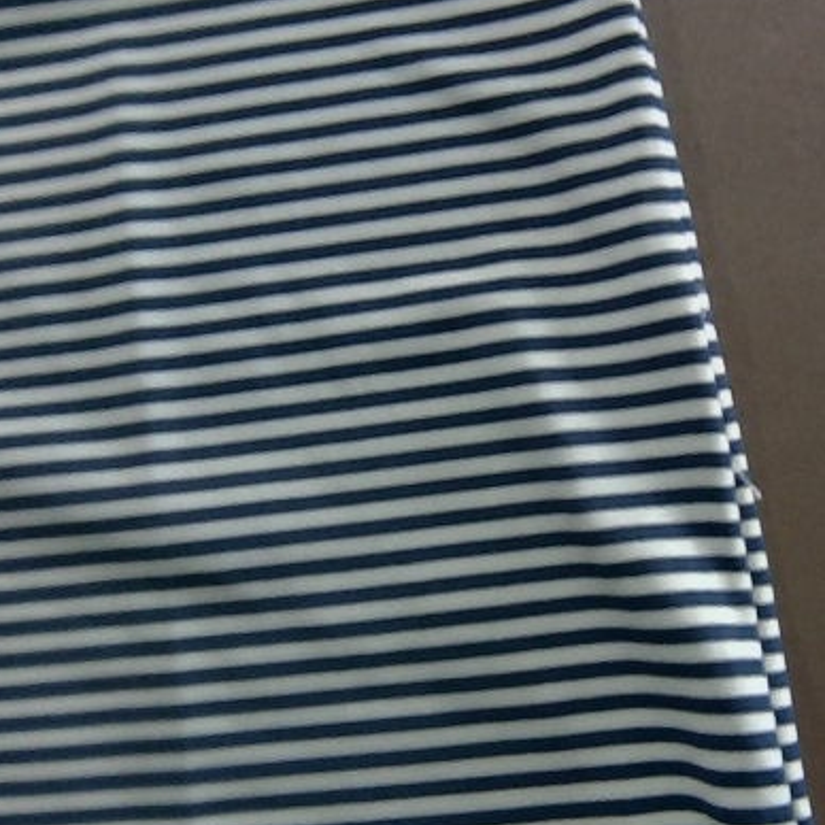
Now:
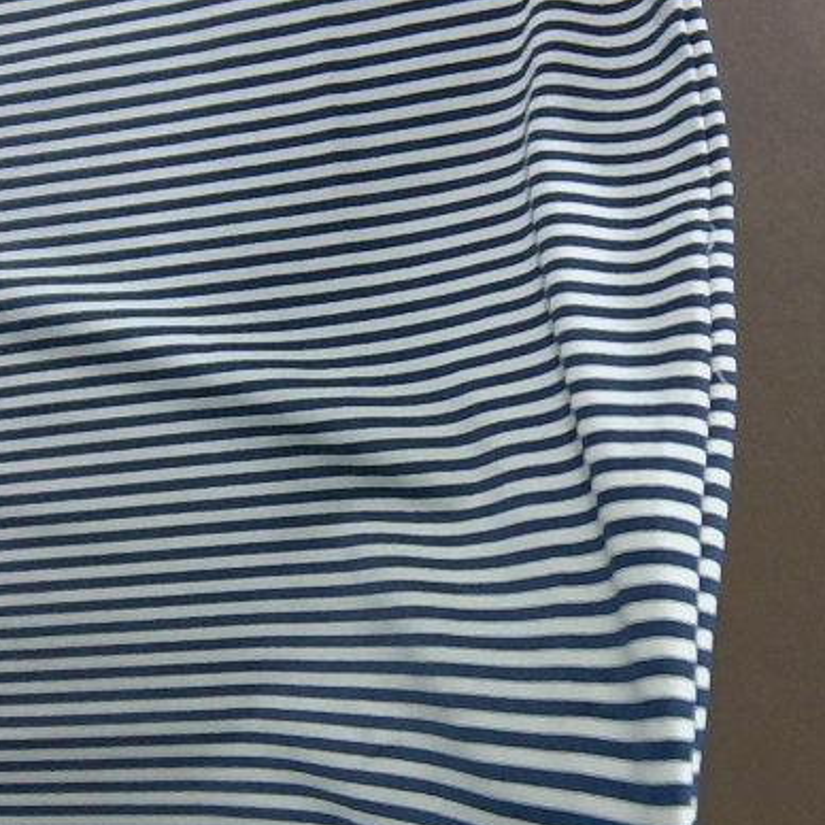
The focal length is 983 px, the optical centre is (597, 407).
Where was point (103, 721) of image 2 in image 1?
out of view
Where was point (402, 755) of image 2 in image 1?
out of view
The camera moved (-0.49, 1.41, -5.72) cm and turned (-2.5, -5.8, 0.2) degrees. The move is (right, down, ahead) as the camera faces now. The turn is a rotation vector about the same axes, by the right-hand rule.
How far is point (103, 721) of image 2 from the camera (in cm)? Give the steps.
Match in image 1: out of view, so can't triangulate
Estimated depth ≈ 21.2 cm
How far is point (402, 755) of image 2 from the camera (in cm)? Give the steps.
Match in image 1: out of view, so can't triangulate
Estimated depth ≈ 19.1 cm
